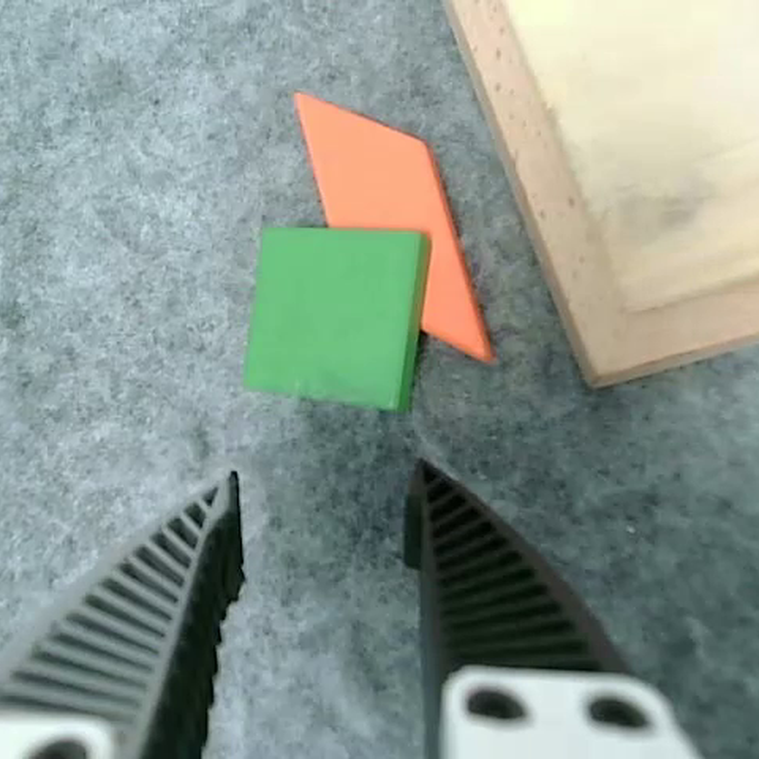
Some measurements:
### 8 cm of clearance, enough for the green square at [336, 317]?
yes

